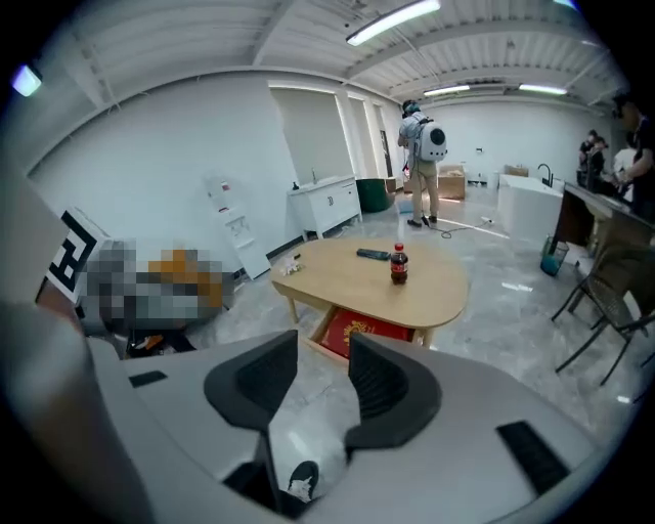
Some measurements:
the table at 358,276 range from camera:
0.66 meters
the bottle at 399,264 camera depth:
0.50 meters
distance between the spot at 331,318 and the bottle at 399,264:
0.33 meters
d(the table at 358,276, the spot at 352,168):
3.16 meters
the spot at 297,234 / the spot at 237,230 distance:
0.99 meters
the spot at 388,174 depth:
4.01 meters
